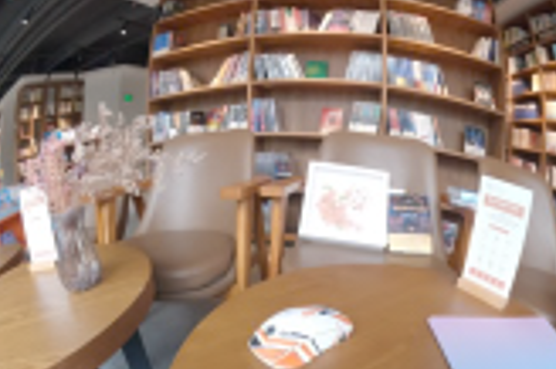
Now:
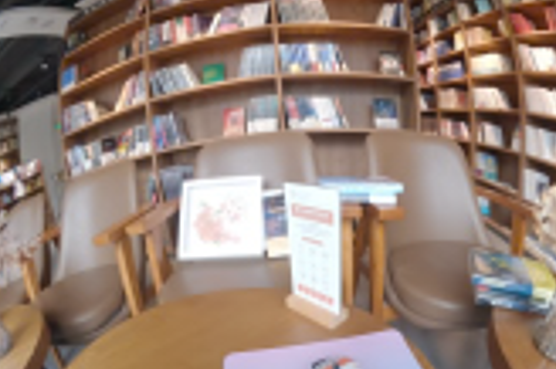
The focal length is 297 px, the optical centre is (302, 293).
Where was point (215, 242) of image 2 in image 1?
[337, 225]
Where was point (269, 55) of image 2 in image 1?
[376, 64]
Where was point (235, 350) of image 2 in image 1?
[435, 314]
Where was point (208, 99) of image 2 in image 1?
[308, 94]
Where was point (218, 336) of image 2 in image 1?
[407, 300]
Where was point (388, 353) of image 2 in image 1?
[545, 333]
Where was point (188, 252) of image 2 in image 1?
[308, 230]
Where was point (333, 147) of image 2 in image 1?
hidden
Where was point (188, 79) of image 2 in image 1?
[293, 69]
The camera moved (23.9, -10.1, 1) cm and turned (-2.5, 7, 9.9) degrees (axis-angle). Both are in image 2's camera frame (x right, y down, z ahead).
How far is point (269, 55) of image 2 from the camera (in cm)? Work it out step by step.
Match in image 1: (376, 64)
Lens distortion: too large to triangulate
Estimated depth ≈ 134.0 cm
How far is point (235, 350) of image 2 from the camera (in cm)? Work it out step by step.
Match in image 1: (435, 314)
Lens distortion: too large to triangulate
Estimated depth ≈ 42.5 cm
